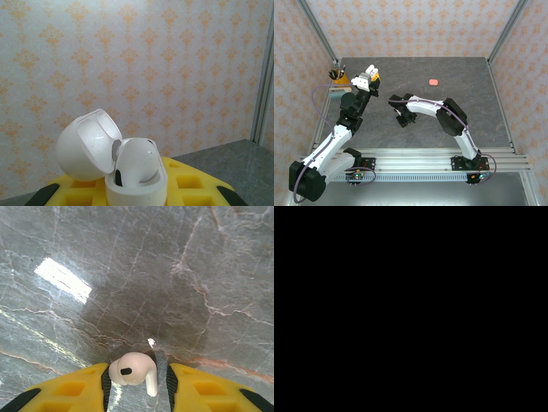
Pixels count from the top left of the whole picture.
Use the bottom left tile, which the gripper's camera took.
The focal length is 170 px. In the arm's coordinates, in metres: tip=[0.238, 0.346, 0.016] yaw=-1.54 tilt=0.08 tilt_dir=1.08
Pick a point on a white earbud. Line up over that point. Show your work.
White earbud: at (128, 369)
Spot straight below the gripper: (139, 370)
Error right in the image ~ -0.004 m
Error up in the image ~ 0.014 m
Image right, in the arm's axes = (cos(yaw), sin(yaw)) = (cos(-1.54), sin(-1.54)) = (0.031, -1.000)
Image up, in the arm's axes = (-sin(yaw), cos(yaw)) = (1.000, 0.031)
Move = error right * image right + error up * image up = -0.004 * (0.031, -1.000) + 0.014 * (1.000, 0.031) = (0.014, 0.004) m
Target = tip + move = (0.238, 0.346) + (0.014, 0.004) = (0.252, 0.350) m
Length of the move = sqrt(0.014**2 + 0.004**2) = 0.015 m
Lined up to begin with (within 0.02 m)? 0.015 < 0.02, so yes
